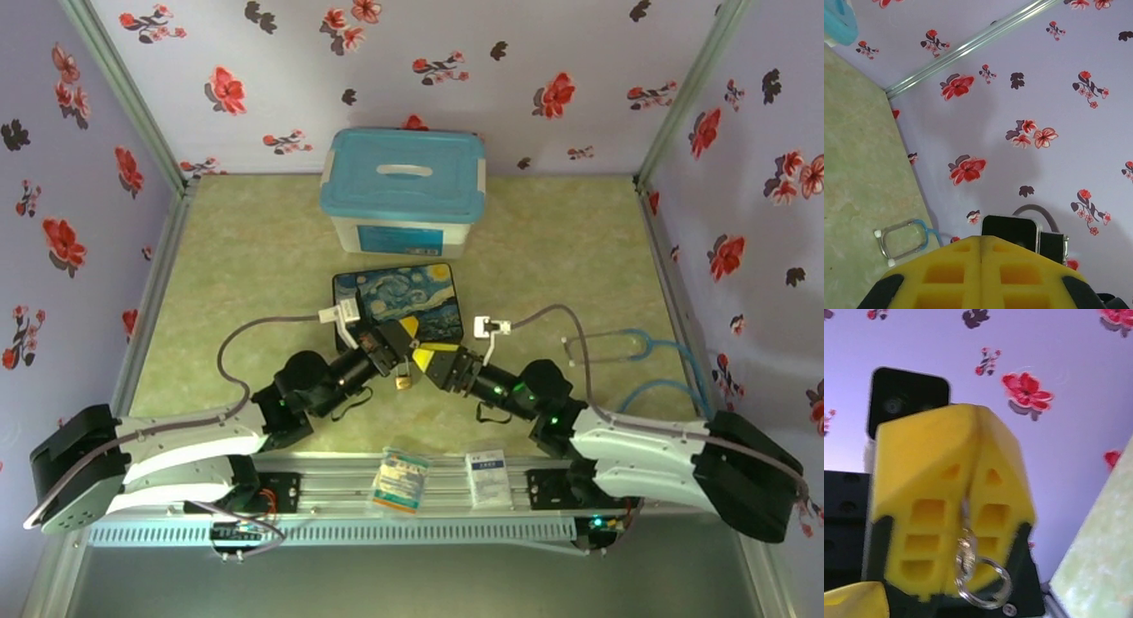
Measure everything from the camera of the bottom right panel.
the key at column 964, row 543 fingertip range:
2 centimetres
